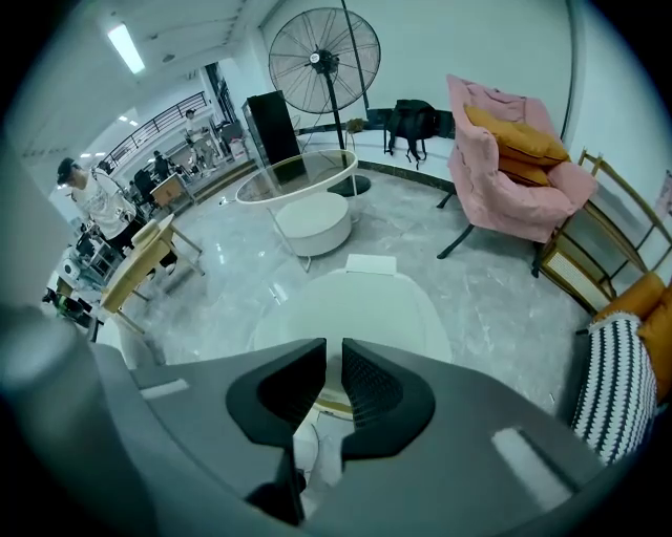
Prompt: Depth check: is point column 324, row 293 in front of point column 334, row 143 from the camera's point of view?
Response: Yes.

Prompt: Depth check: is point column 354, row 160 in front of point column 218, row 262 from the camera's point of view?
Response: Yes.

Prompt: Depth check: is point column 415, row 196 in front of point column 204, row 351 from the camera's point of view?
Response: No.

